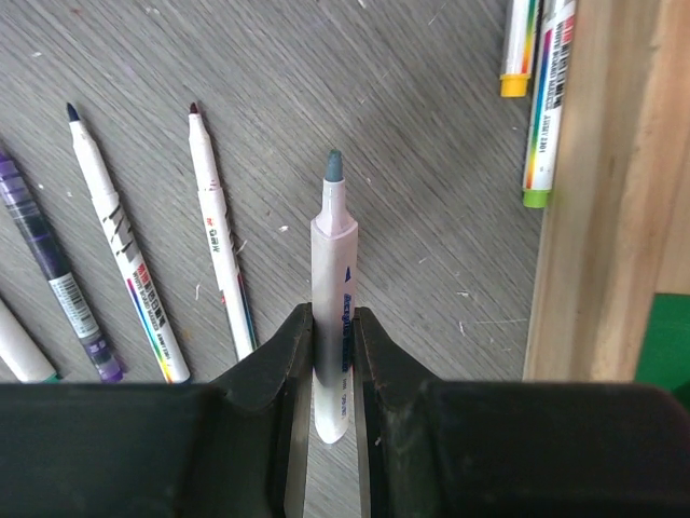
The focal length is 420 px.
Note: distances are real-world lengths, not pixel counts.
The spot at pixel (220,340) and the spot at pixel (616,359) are 164 mm apart.
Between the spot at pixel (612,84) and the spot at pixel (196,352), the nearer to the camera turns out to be the spot at pixel (612,84).
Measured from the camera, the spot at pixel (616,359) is 146 mm away.
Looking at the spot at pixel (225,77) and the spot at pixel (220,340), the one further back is the spot at pixel (220,340).
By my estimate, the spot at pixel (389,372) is 86 mm from the camera.
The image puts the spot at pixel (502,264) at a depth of 189 mm.
